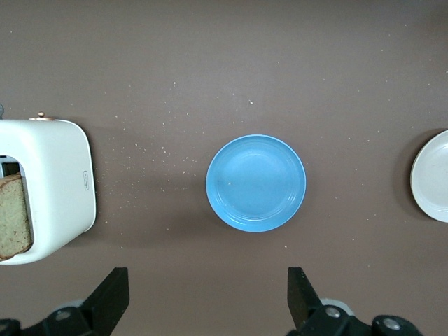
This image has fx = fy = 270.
For the blue plate at x=255, y=182 to get to the bread slice, it must be dragged across the image to the left.
In image coordinates, the gripper lies on the following side of the toaster: right.
the on-screen vertical direction for getting the toaster to the bread slice is down
